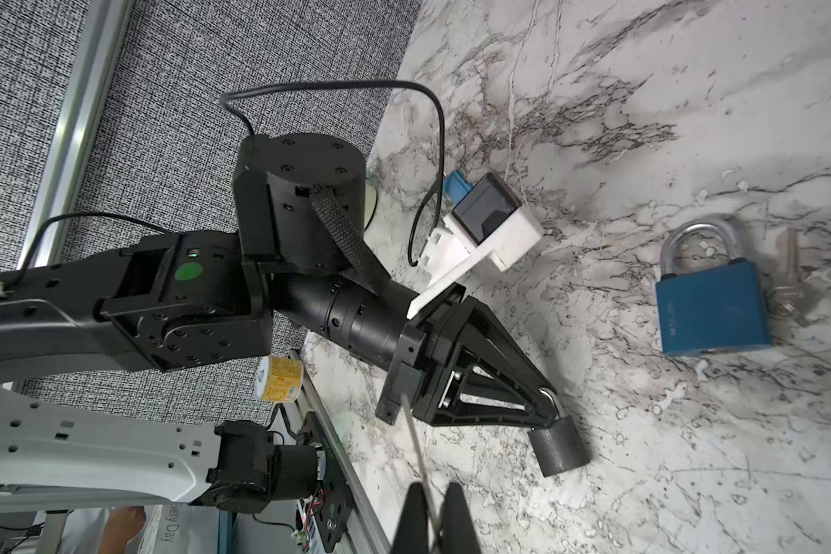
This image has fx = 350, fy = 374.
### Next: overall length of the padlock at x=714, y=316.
2.8 inches

